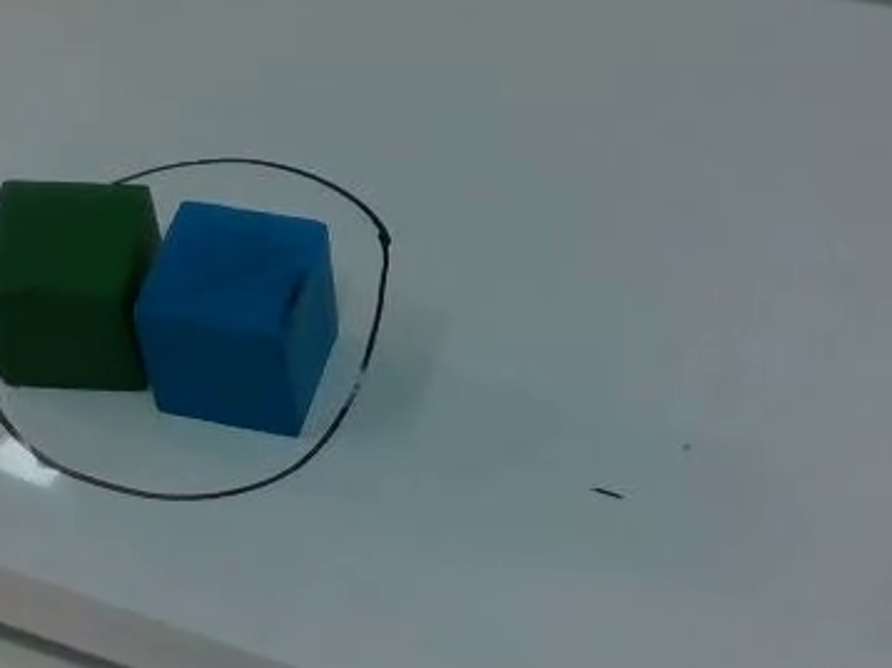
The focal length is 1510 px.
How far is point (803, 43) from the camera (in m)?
0.596
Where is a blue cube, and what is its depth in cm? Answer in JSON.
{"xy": [235, 317], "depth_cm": 45.3}
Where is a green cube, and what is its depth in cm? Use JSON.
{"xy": [68, 245], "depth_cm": 48.1}
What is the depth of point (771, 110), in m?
0.573
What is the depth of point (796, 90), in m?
0.579
